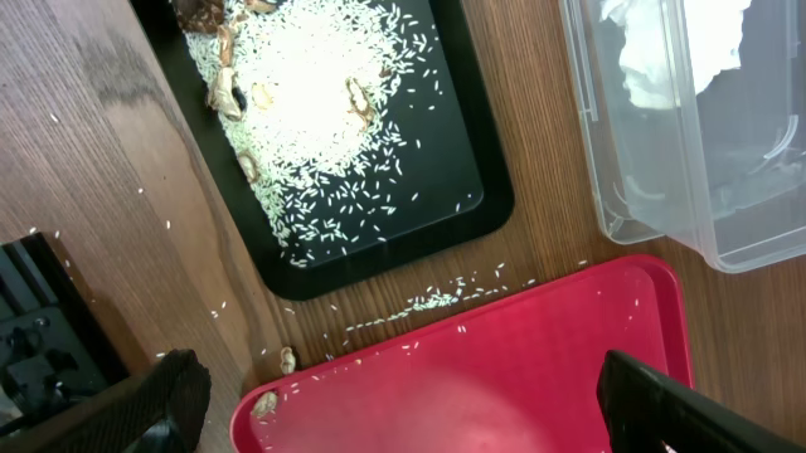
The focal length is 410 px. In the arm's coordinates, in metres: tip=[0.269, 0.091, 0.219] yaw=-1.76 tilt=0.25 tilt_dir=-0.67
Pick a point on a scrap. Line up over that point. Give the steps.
Scrap: at (262, 405)
Spot straight below the gripper: (368, 201)
Gap right in the image ~ -0.093 m
Gap up in the image ~ -0.180 m
Image right, in the arm's axes = (cos(yaw), sin(yaw)) = (cos(-1.76), sin(-1.76)) = (-0.188, -0.982)
Image up, in the arm's axes = (-sin(yaw), cos(yaw)) = (0.982, -0.188)
Move = gap right * image right + gap up * image up = -0.093 * (-0.188, -0.982) + (-0.180) * (0.982, -0.188) = (-0.159, 0.125) m
Goal = tip + move = (0.269, 0.091) + (-0.159, 0.125) = (0.110, 0.216) m
Length of the move = sqrt((-0.159)**2 + 0.125**2) = 0.202 m
Lined up before the move (within 0.02 m)? 0.202 >= 0.02, so no
